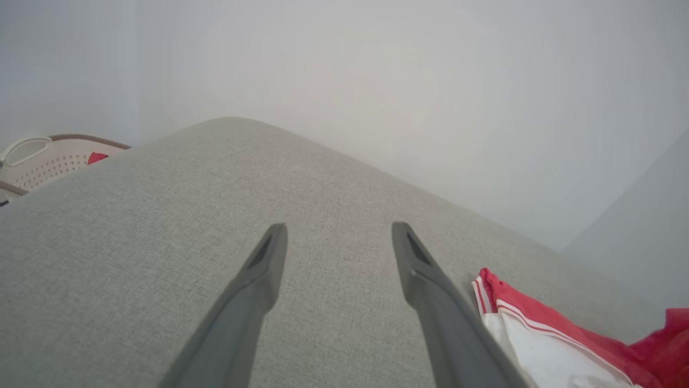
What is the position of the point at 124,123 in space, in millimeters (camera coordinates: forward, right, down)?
(778, -660, -191)

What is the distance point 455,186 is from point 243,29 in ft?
2.269

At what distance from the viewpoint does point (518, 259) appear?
1.196 ft

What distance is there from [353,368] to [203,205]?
0.705 ft

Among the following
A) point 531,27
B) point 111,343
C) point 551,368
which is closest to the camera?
point 111,343

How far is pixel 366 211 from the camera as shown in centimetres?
35.9

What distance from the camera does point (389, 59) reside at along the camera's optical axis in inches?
24.56

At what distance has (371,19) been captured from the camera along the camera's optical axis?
59.1 cm

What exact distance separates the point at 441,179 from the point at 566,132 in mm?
318

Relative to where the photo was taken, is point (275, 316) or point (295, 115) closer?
point (275, 316)

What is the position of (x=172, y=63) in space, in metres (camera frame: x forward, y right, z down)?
(0.711, -0.468, -0.338)

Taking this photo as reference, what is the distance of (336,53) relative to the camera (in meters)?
0.635

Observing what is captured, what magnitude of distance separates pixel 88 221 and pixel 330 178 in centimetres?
28.1

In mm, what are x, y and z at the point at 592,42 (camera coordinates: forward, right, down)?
(537, 537, -309)

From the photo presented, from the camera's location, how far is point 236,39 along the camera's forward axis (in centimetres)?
65.4

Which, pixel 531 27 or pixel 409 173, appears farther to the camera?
pixel 409 173

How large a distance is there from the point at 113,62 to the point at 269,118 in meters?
0.419

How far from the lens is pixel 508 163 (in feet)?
2.280

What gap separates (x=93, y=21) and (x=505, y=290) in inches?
37.18

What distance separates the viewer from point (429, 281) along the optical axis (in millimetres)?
71

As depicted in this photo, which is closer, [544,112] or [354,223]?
[354,223]

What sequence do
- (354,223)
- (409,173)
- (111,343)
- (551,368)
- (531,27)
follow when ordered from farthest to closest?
(409,173) → (531,27) → (354,223) → (551,368) → (111,343)

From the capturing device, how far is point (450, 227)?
0.383 m
